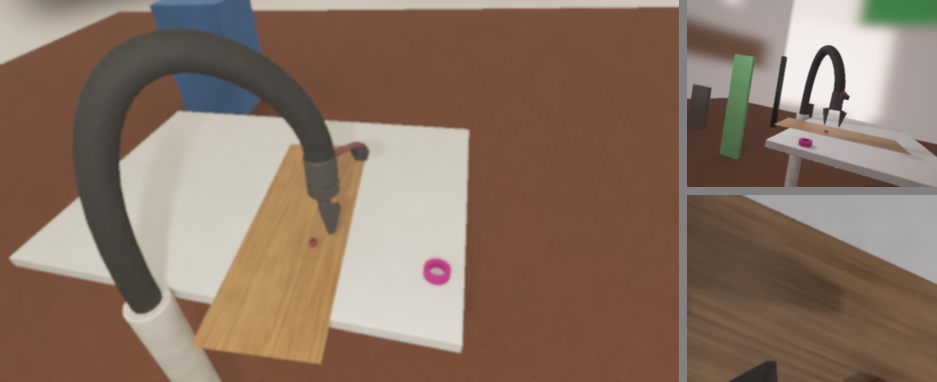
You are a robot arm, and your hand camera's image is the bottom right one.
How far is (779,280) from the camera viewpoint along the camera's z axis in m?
0.20

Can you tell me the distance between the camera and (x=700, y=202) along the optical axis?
19.8cm

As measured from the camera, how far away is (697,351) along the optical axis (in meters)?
0.22

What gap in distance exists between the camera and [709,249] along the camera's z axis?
0.20m

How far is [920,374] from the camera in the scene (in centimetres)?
21.0

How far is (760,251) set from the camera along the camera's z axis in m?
0.20

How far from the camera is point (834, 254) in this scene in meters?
0.20
